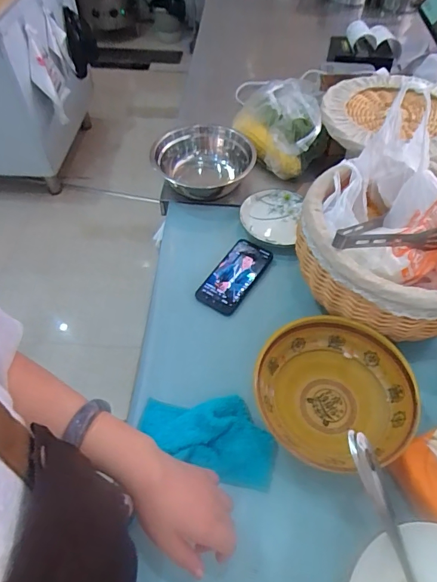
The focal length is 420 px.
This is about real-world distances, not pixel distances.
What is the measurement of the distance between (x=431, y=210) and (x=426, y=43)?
74.5 cm

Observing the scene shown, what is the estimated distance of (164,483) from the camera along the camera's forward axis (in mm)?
414

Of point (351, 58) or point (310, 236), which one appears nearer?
point (310, 236)

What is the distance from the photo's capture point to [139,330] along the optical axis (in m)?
1.657

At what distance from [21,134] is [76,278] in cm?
65.3

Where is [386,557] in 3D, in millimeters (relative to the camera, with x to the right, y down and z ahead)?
(190, 301, 477)

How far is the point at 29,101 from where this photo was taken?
1674mm

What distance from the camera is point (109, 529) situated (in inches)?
12.45

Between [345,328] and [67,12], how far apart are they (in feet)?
6.743

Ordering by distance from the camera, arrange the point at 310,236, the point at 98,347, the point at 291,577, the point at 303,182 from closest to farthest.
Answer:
the point at 291,577 < the point at 310,236 < the point at 303,182 < the point at 98,347

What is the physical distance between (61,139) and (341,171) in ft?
4.742

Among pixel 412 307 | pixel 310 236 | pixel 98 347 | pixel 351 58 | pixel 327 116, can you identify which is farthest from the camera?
pixel 98 347

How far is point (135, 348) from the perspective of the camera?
5.261 ft

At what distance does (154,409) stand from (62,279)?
1394 millimetres

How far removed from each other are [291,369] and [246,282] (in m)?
0.186

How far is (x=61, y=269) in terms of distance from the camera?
189.6 centimetres

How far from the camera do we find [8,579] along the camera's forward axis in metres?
0.224

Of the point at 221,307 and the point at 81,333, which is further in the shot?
the point at 81,333

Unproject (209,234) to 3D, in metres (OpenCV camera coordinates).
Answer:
(-0.018, -0.110, 0.815)

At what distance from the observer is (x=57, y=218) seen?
6.829 ft

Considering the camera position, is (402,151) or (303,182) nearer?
(402,151)

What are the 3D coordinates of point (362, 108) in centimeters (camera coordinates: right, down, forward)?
(30.1, -38.4, 85.6)

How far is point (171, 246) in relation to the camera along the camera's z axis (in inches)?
32.20
